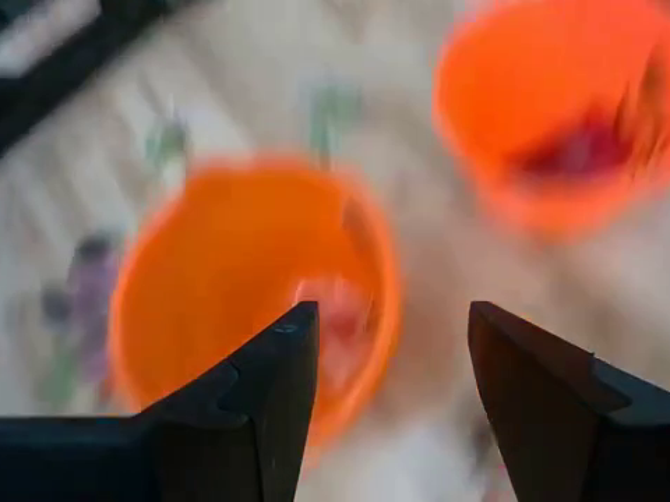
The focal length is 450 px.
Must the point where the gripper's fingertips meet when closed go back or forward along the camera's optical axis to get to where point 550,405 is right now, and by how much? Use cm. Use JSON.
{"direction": "back", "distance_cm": 3.8}

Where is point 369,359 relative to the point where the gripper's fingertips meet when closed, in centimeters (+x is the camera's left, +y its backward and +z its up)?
(0.1, -9.8, -3.1)

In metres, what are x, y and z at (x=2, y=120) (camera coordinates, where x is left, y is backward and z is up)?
(0.392, -0.556, 0.154)

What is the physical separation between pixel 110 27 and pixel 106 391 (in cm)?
40.9

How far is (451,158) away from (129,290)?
255mm

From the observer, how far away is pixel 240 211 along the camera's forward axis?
0.982ft

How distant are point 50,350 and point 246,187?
11.77 inches

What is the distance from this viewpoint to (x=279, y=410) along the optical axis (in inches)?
2.73

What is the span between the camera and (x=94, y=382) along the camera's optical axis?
415mm

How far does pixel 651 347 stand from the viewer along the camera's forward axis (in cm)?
28.0

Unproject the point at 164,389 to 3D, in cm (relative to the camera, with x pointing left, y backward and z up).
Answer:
(9.2, -25.2, -7.5)

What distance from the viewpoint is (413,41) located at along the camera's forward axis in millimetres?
415

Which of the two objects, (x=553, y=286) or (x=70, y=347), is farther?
(x=70, y=347)

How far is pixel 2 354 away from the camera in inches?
18.26

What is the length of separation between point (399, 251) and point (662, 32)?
0.707ft

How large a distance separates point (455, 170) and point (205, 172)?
7.76 inches

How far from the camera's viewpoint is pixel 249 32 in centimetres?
48.8

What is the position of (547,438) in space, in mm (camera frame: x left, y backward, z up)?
(-34, -71, -30)

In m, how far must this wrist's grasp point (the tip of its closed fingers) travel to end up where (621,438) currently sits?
0.06

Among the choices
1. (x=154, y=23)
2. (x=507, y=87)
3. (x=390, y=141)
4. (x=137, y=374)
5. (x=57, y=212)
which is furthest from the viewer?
(x=154, y=23)

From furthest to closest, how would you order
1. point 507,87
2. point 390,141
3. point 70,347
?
point 70,347
point 390,141
point 507,87

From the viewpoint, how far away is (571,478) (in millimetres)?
65

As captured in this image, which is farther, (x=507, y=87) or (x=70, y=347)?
(x=70, y=347)

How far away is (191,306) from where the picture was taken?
306 mm

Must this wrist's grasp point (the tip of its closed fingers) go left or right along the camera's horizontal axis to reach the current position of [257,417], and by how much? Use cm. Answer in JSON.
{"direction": "left", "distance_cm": 2.7}

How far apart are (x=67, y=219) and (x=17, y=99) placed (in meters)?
0.18

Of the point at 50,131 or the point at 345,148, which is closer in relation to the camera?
the point at 345,148
